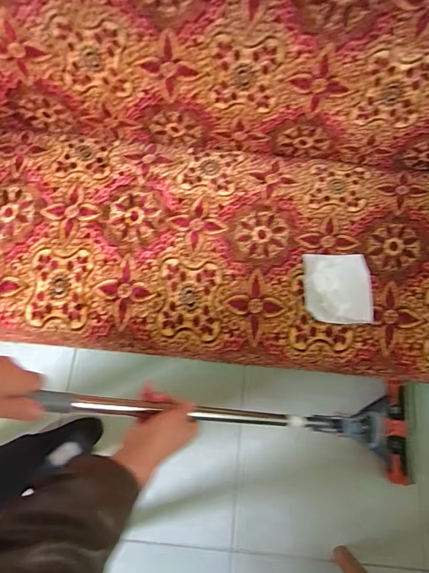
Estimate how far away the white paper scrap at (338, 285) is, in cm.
78.4
